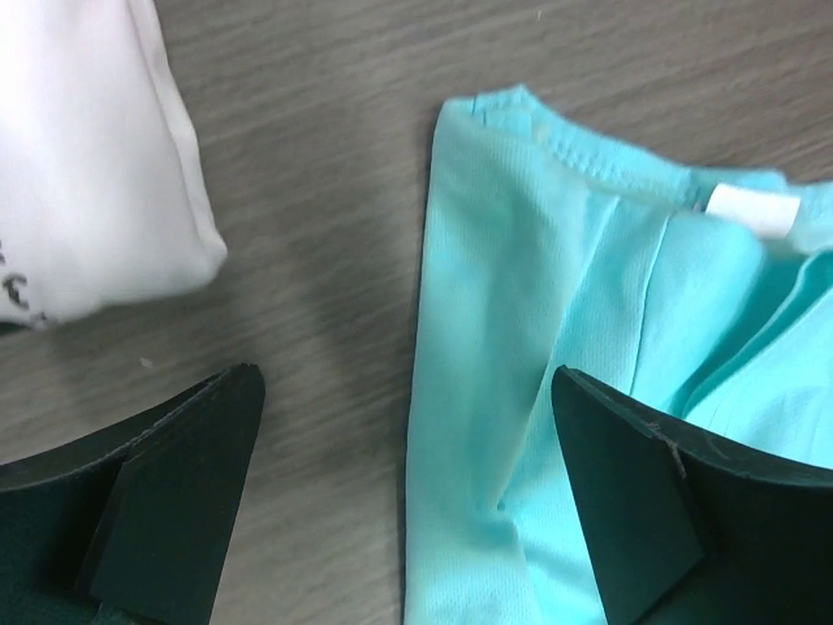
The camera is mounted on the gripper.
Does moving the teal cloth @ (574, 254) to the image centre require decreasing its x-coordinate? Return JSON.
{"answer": "yes"}
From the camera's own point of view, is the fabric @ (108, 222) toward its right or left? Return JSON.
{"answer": "left"}
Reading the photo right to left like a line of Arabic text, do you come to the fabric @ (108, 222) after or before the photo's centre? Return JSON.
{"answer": "after"}
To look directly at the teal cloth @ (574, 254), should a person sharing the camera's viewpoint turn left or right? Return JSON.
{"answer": "right"}
